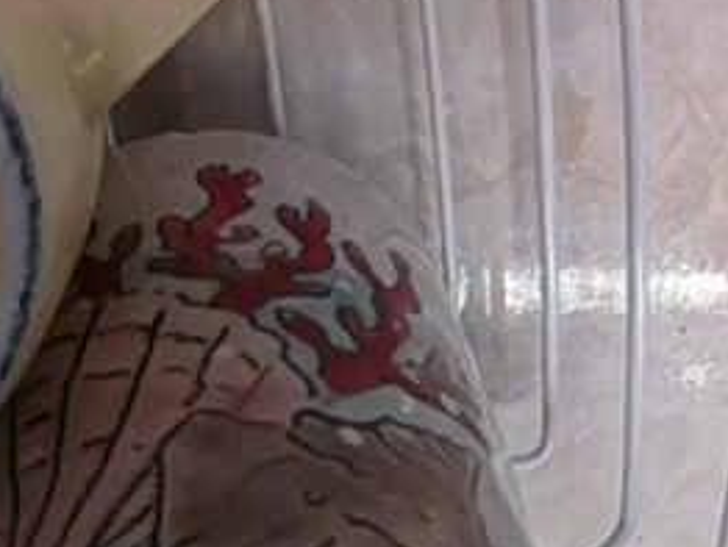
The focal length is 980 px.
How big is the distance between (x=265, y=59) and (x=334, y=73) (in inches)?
0.56

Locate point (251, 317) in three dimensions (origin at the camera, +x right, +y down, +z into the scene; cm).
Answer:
(-1.2, 0.5, 10.5)

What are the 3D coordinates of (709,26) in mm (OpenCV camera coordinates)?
(78, -55, 207)

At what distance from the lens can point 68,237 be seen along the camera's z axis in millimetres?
83

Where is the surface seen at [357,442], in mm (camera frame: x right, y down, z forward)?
(-1, 16, 92)

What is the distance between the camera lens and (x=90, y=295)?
0.108 meters

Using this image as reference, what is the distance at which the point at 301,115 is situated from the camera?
0.646ft

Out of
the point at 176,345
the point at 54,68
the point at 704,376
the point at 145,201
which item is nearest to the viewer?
the point at 54,68

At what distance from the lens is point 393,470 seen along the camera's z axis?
0.091 m

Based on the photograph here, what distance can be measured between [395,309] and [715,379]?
148mm

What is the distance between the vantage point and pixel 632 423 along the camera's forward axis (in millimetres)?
239

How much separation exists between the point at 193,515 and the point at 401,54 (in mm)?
136

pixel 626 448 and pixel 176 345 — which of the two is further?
pixel 626 448

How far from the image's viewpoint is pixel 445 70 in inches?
7.85

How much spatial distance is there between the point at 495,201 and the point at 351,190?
0.067 metres

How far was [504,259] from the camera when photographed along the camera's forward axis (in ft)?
0.712

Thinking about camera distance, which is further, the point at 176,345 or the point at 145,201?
the point at 145,201

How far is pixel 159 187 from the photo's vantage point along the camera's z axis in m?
0.132

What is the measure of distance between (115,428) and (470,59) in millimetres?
134

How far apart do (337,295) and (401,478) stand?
0.105 feet

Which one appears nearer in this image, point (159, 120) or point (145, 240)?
point (145, 240)

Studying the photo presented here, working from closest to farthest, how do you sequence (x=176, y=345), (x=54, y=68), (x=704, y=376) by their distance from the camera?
(x=54, y=68)
(x=176, y=345)
(x=704, y=376)

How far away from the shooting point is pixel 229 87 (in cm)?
19.2
